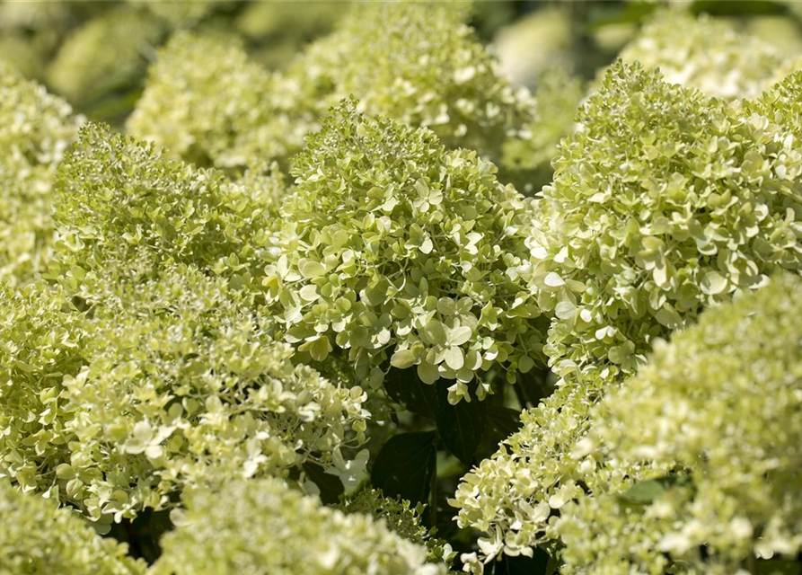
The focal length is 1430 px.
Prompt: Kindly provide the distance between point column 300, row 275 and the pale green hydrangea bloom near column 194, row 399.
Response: 3.6 in

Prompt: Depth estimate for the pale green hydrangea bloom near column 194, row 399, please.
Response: 26.1 in

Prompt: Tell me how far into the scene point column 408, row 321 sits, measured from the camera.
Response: 27.7 in

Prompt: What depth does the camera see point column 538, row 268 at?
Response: 27.4 in

